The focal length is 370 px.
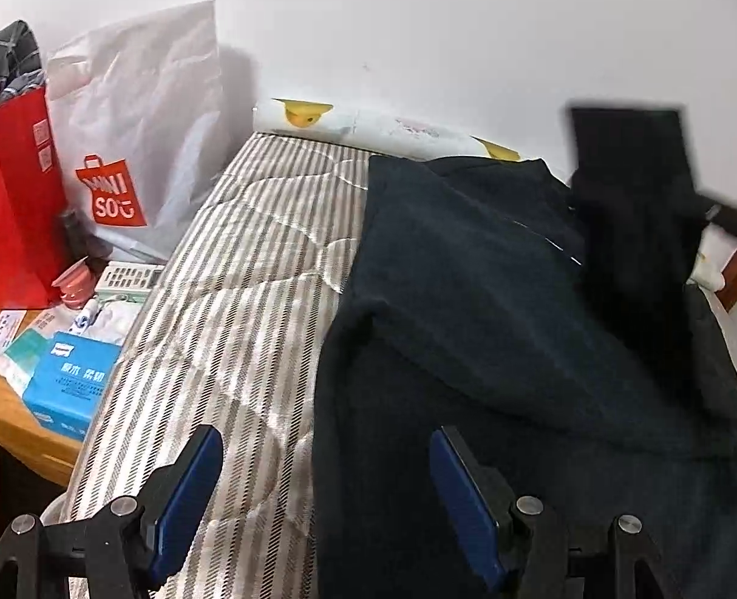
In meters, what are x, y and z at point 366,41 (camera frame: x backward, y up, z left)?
(-0.360, 0.300, -0.008)

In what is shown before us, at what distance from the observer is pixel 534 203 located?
0.379 m

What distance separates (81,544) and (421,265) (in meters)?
0.213

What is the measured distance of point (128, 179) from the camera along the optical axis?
32.1 centimetres

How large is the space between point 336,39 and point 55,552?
477 millimetres

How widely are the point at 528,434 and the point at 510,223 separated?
0.204m

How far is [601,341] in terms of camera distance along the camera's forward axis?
0.240 meters

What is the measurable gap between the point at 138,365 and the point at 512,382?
0.664 ft

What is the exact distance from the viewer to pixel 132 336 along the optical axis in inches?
7.02

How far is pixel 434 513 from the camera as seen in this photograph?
0.475 feet

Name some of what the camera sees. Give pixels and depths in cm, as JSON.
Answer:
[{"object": "black sweatshirt", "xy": [484, 338], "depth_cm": 20.4}, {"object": "striped mattress", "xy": [235, 302], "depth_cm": 21.1}]

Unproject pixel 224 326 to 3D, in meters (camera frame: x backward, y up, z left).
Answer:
(-0.198, -0.014, 0.080)

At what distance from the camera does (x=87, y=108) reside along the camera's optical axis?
0.253m

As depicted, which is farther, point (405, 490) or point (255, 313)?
point (255, 313)

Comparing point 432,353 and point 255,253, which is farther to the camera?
point 255,253

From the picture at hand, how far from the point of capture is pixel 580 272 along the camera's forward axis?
0.301m

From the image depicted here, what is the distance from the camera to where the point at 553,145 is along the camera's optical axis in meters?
0.429
